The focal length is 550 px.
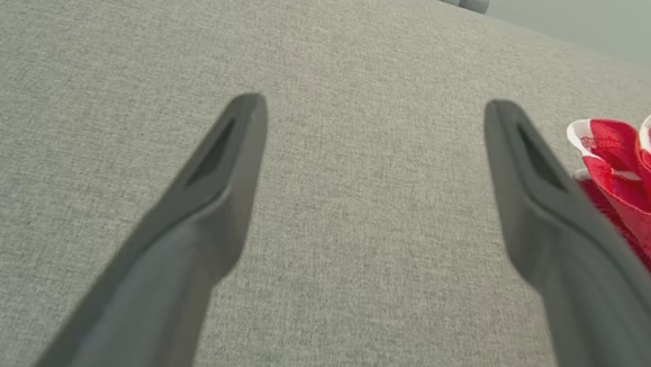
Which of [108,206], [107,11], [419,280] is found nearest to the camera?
[108,206]

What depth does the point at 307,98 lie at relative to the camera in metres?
0.300

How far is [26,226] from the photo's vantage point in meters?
0.215

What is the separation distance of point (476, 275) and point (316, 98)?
0.124m

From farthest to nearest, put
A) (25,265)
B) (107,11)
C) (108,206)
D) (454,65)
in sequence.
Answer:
(454,65) > (107,11) > (108,206) > (25,265)

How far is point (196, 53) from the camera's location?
29.7 cm

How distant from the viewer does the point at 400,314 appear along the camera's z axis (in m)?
0.239

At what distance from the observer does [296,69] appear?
315 millimetres

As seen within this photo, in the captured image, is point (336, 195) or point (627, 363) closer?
point (627, 363)

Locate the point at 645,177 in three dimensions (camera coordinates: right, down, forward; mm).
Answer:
(154, -2, 255)

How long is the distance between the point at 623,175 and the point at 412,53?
0.511 ft

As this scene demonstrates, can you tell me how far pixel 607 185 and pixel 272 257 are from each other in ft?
0.545

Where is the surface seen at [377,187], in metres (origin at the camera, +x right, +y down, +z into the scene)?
(0.026, 0.001, 0.275)

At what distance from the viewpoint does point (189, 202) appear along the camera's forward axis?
81 millimetres

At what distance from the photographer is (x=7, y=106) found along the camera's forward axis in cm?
24.3

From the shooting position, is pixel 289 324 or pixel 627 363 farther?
pixel 289 324

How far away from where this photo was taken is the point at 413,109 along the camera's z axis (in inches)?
12.64

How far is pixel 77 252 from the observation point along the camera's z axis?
0.216 m

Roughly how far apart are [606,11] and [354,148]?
712 millimetres

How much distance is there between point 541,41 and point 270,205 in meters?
0.337

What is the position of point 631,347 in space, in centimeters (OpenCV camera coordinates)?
(3.5, 1.8, 6.3)

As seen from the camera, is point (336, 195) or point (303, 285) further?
point (336, 195)

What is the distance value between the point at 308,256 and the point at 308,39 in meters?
0.153
